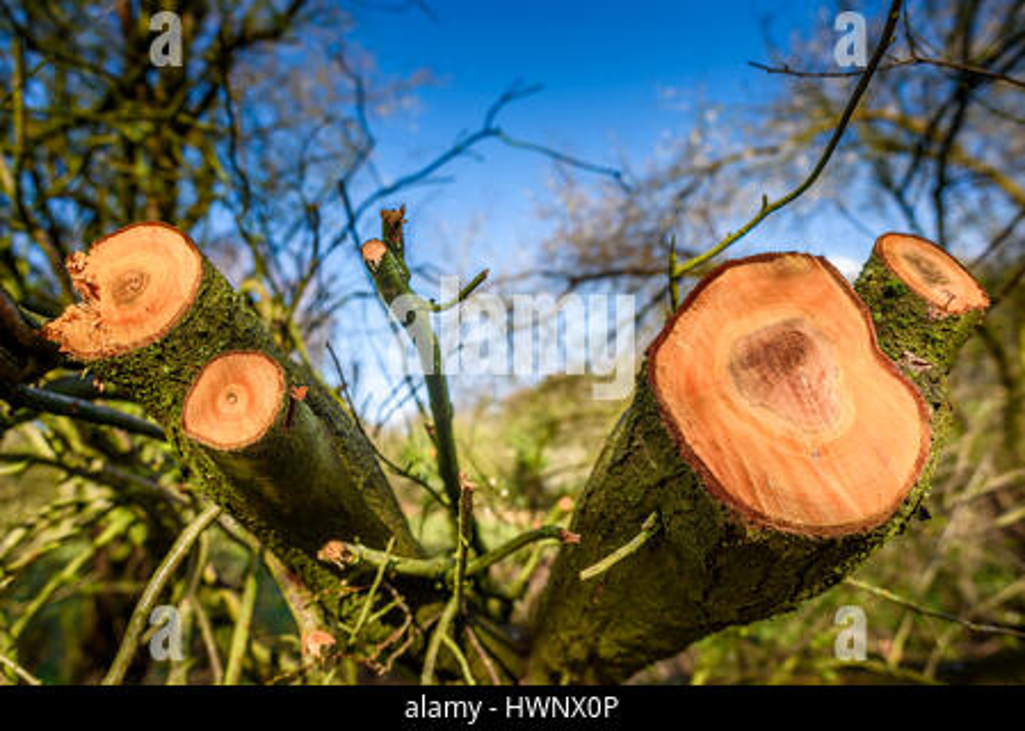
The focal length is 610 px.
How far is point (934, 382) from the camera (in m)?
0.31
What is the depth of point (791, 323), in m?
0.29
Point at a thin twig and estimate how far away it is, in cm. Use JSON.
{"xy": [156, 592], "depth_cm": 37.9}
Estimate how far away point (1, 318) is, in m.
0.30
